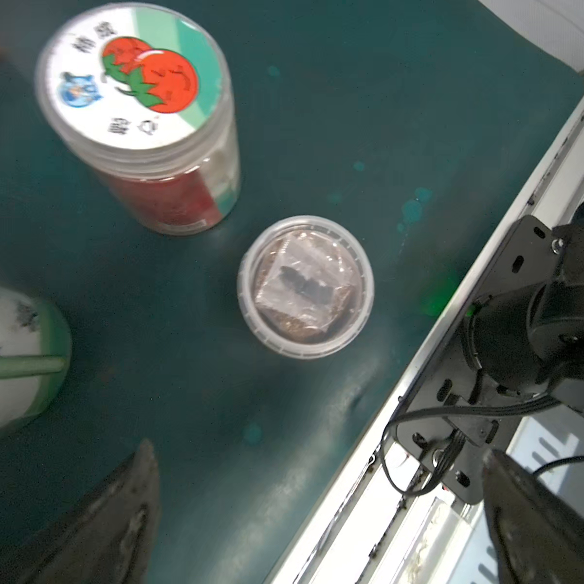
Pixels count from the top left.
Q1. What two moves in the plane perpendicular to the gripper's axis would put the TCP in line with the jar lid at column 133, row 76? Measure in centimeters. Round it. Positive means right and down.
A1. -9, -10

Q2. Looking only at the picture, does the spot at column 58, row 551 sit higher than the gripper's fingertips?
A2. no

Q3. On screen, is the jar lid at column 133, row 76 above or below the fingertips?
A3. above

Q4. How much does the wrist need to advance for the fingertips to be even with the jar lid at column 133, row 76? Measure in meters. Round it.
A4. 0.11

